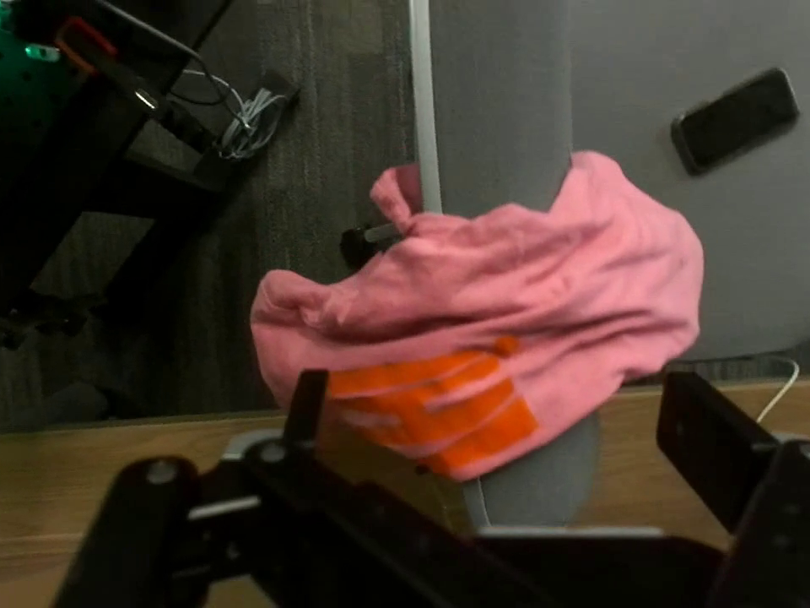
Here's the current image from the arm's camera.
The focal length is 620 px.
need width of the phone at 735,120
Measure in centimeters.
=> 7.7 cm or so.
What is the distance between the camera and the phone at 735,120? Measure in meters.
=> The camera is 0.773 m from the phone at 735,120.
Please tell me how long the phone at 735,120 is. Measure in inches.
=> 6.3 in.
